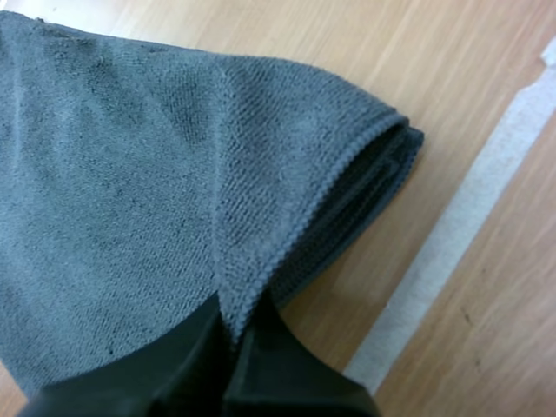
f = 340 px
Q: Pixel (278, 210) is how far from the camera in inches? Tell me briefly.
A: 4.3 inches, roughly.
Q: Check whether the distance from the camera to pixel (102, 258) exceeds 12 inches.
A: no
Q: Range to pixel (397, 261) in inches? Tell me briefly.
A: Maybe 4.5 inches.
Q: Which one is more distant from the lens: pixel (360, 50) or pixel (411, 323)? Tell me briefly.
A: It would be pixel (360, 50).
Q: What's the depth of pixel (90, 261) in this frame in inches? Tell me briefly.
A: Looks like 6.5 inches.
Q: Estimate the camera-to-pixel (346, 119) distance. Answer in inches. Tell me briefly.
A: 4.2 inches.
